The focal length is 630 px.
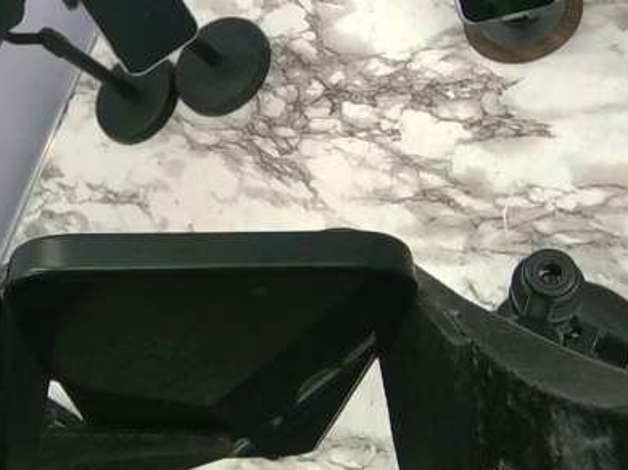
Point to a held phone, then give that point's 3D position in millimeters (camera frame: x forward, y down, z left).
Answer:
(203,333), at (118, 18, 21)

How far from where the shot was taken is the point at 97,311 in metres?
0.11

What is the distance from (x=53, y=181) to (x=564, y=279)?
0.64m

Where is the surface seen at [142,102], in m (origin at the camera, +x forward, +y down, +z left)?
(0.681, -0.148, 0.191)

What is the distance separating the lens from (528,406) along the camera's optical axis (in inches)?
2.86

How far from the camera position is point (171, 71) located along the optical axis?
682mm

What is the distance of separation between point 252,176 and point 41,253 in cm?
52.5

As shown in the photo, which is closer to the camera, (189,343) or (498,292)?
(189,343)

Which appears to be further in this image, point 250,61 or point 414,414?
point 250,61

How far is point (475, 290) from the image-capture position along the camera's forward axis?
0.51 meters

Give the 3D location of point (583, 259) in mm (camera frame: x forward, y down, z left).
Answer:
(486, 17, -195)

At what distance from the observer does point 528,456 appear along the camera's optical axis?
73 mm

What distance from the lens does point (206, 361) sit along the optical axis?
0.13 metres

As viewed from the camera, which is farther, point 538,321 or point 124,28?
point 124,28

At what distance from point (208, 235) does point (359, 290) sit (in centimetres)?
2.8

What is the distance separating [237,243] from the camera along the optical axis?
100 mm

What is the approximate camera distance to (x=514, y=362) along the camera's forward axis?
0.279ft

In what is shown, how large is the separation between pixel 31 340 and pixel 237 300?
0.144ft
